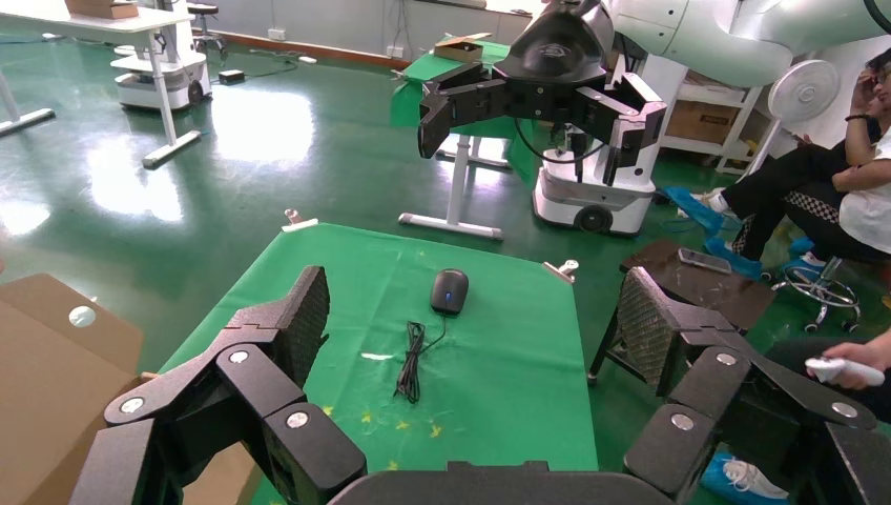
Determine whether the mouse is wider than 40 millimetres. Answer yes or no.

yes

